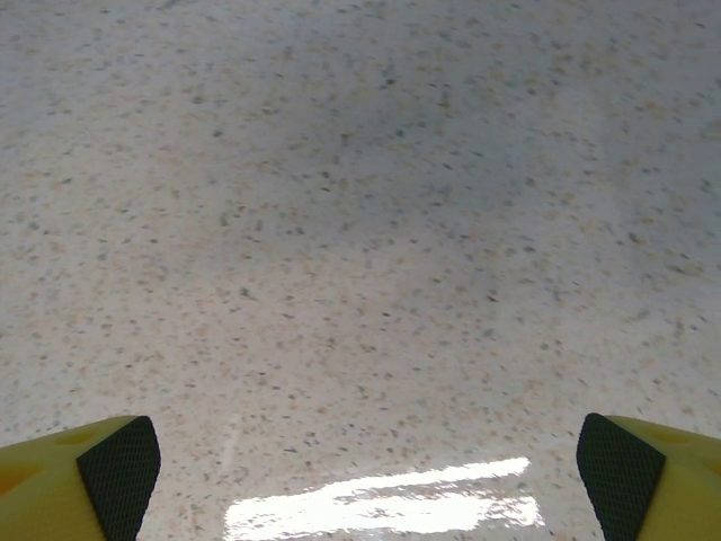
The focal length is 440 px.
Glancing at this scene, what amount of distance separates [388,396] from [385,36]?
14.0 centimetres

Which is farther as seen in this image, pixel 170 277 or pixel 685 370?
pixel 170 277

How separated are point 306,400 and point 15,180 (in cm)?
17.4

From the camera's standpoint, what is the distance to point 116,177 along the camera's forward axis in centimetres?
19.6

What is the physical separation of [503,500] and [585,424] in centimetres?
9.3

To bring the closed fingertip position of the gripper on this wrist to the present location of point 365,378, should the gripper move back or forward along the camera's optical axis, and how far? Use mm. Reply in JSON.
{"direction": "forward", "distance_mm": 83}

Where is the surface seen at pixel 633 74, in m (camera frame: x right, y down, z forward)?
(0.095, -0.070, 0.153)

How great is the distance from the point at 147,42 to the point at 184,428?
0.17 metres

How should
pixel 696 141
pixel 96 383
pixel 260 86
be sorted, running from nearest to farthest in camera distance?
pixel 696 141 < pixel 260 86 < pixel 96 383

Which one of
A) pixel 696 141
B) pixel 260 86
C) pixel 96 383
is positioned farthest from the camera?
pixel 96 383

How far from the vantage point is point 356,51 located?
17.2 cm

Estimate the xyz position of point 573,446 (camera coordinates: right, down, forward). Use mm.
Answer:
(78, 63, 161)

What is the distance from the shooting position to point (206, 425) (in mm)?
191

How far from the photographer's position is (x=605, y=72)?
6.08 inches

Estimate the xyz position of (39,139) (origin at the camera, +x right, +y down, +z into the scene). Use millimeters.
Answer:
(-150, -63, 203)

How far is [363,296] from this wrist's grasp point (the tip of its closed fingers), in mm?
86

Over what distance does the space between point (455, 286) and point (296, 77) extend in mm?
105

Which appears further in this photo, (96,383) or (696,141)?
(96,383)

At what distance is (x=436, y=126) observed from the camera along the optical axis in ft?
0.55

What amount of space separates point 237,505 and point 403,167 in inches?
6.25

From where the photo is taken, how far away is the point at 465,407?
0.17 m

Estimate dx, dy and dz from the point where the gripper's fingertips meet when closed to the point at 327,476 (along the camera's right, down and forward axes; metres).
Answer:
(-0.016, 0.048, 0.088)

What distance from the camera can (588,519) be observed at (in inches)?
6.32

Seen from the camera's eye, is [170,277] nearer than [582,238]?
No

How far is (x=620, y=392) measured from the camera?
0.515ft

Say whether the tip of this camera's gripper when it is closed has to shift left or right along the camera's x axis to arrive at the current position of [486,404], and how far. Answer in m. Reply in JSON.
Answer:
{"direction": "right", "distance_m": 0.046}

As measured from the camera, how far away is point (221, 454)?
0.19 meters
